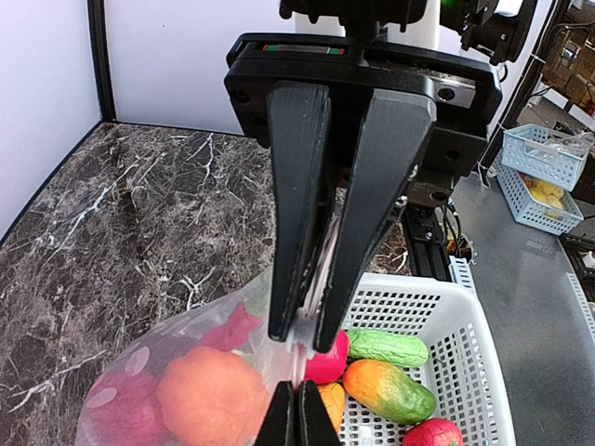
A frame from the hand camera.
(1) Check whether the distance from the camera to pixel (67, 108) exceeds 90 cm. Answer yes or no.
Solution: No.
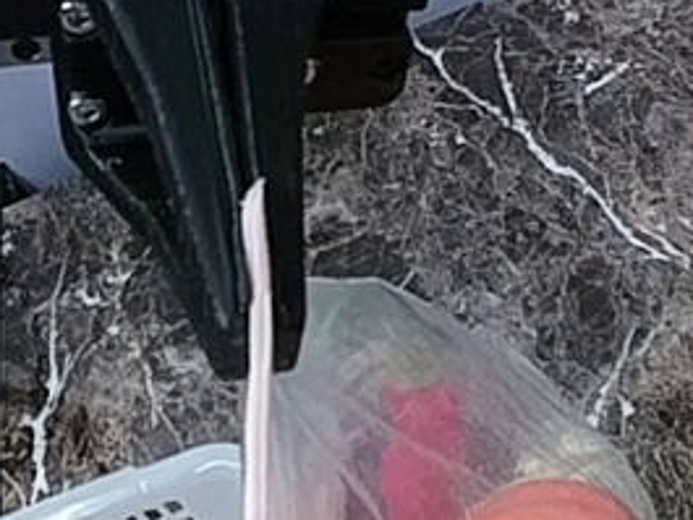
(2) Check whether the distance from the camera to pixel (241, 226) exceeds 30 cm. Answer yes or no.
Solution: No.
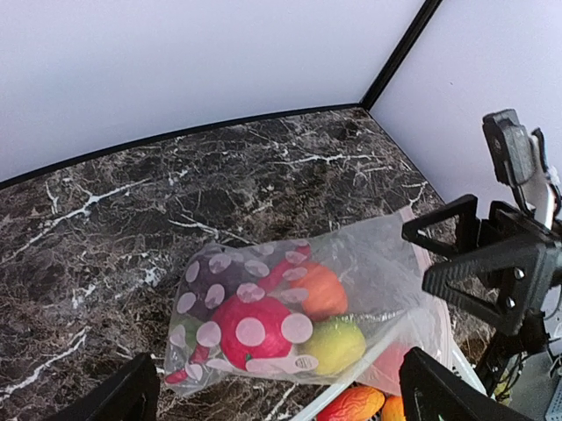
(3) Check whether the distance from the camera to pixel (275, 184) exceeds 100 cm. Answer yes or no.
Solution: No.
